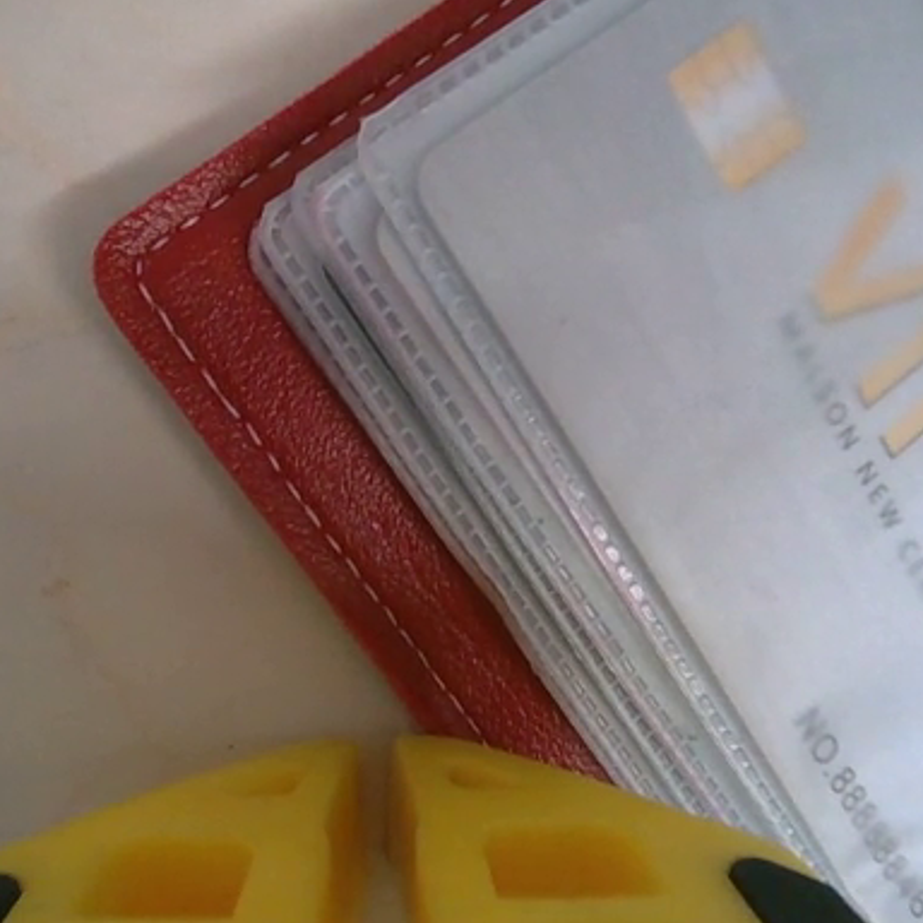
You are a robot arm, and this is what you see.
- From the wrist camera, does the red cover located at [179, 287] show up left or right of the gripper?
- I'm going with left.
